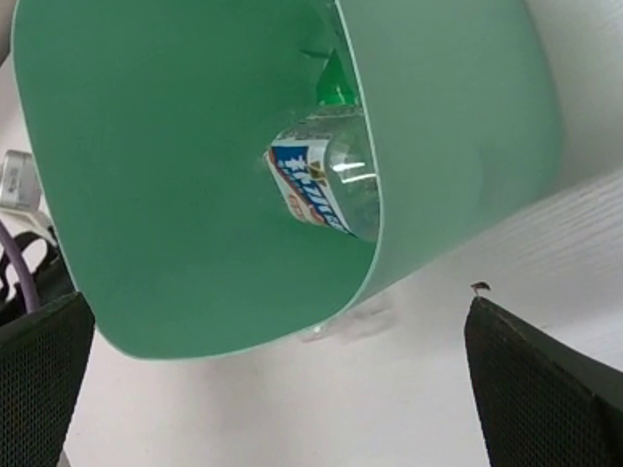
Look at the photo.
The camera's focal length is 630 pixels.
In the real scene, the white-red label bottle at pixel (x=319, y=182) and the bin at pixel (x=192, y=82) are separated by twelve centimetres, point to point.
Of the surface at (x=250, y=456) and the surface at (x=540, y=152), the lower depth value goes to the surface at (x=540, y=152).
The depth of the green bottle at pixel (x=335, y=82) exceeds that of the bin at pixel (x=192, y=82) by eight centimetres.
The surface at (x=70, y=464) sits ninety-nine centimetres from the camera.
